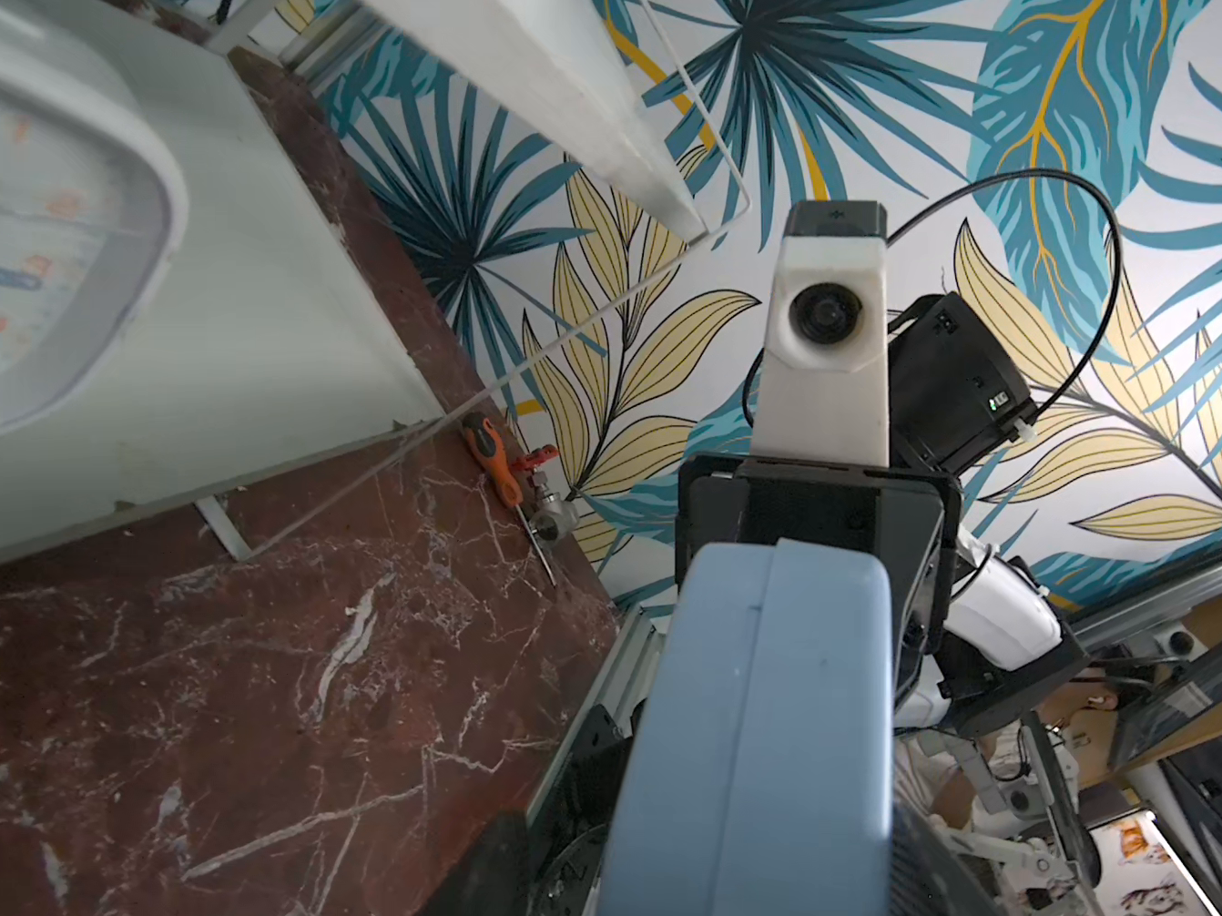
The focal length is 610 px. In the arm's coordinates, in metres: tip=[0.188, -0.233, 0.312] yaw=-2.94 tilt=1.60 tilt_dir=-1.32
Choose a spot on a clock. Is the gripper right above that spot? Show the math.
Clock: at (6, 188)
Spot straight below the gripper: below the image
Offset right in the image ~ -0.145 m
Offset up in the image ~ 0.063 m
Image right, in the arm's axes = (cos(yaw), sin(yaw)) = (cos(-2.94), sin(-2.94)) = (-0.980, -0.200)
Image up, in the arm's axes = (-sin(yaw), cos(yaw)) = (0.200, -0.980)
Move = offset right * image right + offset up * image up = -0.145 * (-0.980, -0.200) + 0.063 * (0.200, -0.980) = (0.155, -0.033) m
Goal = tip + move = (0.188, -0.233) + (0.155, -0.033) = (0.343, -0.266) m
Distance to move = sqrt(0.155**2 + (-0.033)**2) = 0.158 m
Lined up (within 0.02 m)? 0.158 >= 0.02, so no
